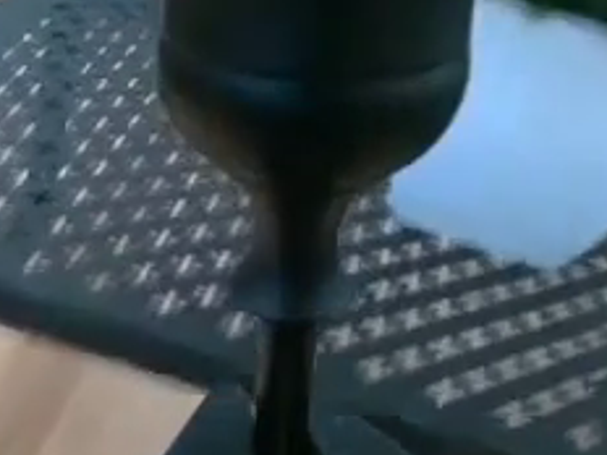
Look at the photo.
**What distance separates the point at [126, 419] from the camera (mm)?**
335 mm

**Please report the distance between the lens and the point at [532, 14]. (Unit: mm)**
202 mm

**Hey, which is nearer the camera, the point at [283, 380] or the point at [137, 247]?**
the point at [283, 380]

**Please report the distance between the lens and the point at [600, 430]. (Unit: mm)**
197 mm

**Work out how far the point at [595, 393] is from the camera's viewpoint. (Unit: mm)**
207 mm

